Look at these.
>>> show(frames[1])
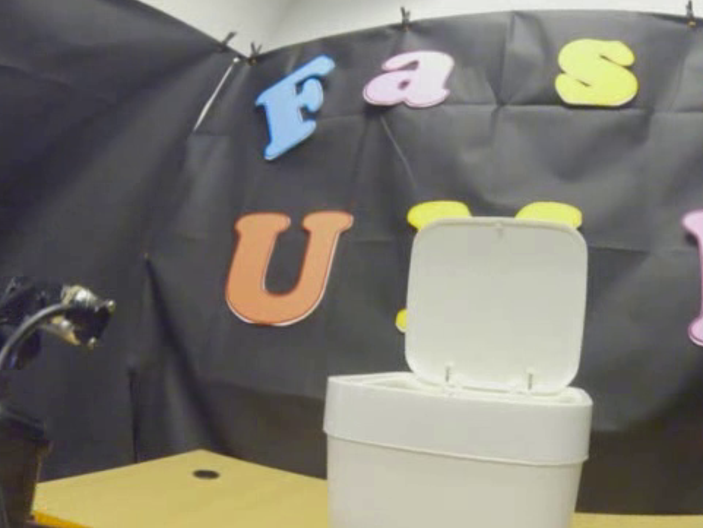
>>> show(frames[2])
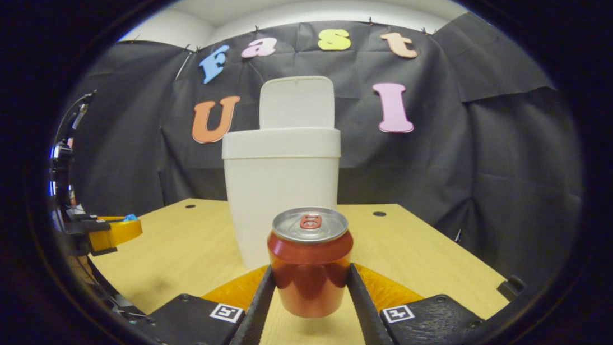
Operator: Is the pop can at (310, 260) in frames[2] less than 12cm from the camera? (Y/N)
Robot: Y.
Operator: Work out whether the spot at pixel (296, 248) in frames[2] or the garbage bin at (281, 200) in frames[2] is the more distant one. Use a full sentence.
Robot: Between the garbage bin at (281, 200) in frames[2] and the spot at pixel (296, 248) in frames[2], the one that lies farther from the camera is the garbage bin at (281, 200) in frames[2].
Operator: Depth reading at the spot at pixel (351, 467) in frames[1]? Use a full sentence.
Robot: Seen from the camera, the spot at pixel (351, 467) in frames[1] lies at a depth of 31.2cm.
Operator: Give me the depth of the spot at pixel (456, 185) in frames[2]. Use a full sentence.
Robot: The distance between the camera and the spot at pixel (456, 185) in frames[2] comes out to 63.8cm.
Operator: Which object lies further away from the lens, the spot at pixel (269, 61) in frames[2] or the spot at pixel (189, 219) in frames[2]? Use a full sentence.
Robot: Of the spot at pixel (269, 61) in frames[2] and the spot at pixel (189, 219) in frames[2], the one with the larger depth is the spot at pixel (269, 61) in frames[2].
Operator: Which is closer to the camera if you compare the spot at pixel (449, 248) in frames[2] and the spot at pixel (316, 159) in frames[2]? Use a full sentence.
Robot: Of the spot at pixel (316, 159) in frames[2] and the spot at pixel (449, 248) in frames[2], the one nearer the lens is the spot at pixel (316, 159) in frames[2].
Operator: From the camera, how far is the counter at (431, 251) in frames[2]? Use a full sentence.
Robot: The counter at (431, 251) in frames[2] is at a depth of 32.9cm.
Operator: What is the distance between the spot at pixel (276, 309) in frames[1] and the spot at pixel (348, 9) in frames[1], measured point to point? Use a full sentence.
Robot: In the real scene, the spot at pixel (276, 309) in frames[1] and the spot at pixel (348, 9) in frames[1] are separated by 115.5cm, point to point.
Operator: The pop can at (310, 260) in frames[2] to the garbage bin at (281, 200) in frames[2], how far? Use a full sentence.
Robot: The straight-line distance between the pop can at (310, 260) in frames[2] and the garbage bin at (281, 200) in frames[2] is 18.3cm.
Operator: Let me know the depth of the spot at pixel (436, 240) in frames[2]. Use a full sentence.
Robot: Looking through the camera, the spot at pixel (436, 240) in frames[2] is about 37.2cm away.
